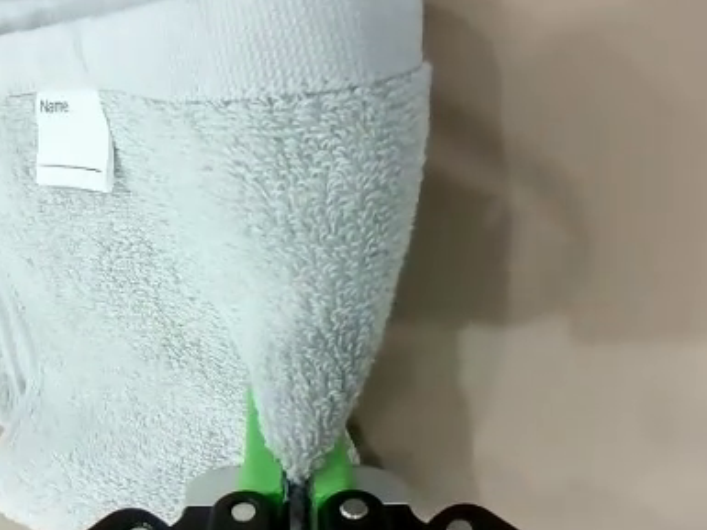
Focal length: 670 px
Looking at this photo, what's the depth of the table seen at column 641, row 24? Use a full sentence.
Answer: The table seen at column 641, row 24 is at a depth of 12.1cm.
Need the camera-distance difference: the surface at column 483, row 474 minus the surface at column 597, row 59. Use a full sentence.
Answer: Along the depth axis, the surface at column 483, row 474 lies beyond the surface at column 597, row 59 by 5.4cm.
From the camera's point of view, which is nearer: the surface at column 283, row 343 or the surface at column 41, row 24? Use a full sentence.
Answer: Of the two, the surface at column 283, row 343 and the surface at column 41, row 24, the one nearest the camera is the surface at column 283, row 343.
Range to the surface at column 542, row 171? Use a full sentence.
Answer: The z-distance from the camera to the surface at column 542, row 171 is 14.1cm.
Camera-to-surface at column 612, row 213 range? Use a full sentence.
Answer: The camera sees the surface at column 612, row 213 at a depth of 14.0cm.
Camera-to-surface at column 56, row 378 range? Use a full sentence.
Answer: The estimated depth of the surface at column 56, row 378 from the camera is 20.7cm.
